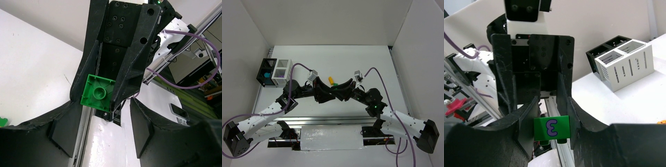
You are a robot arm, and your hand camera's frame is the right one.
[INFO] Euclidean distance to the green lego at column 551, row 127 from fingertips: 0.04 m
